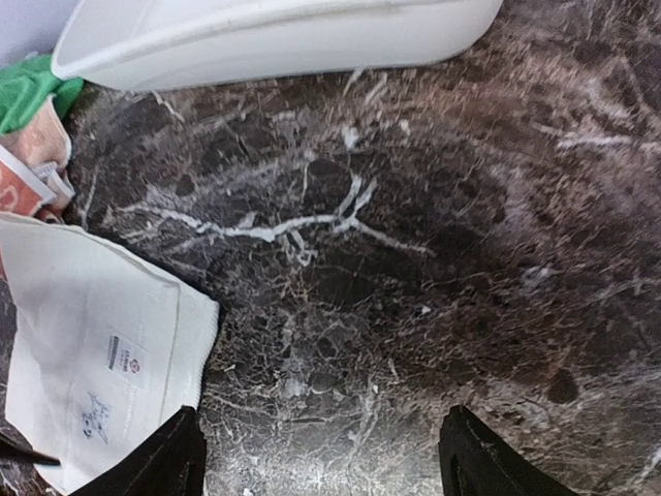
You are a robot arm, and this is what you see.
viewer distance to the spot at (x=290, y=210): 19.3 centimetres
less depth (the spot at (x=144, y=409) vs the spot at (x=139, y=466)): the spot at (x=139, y=466)
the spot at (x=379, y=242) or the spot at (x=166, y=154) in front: the spot at (x=379, y=242)
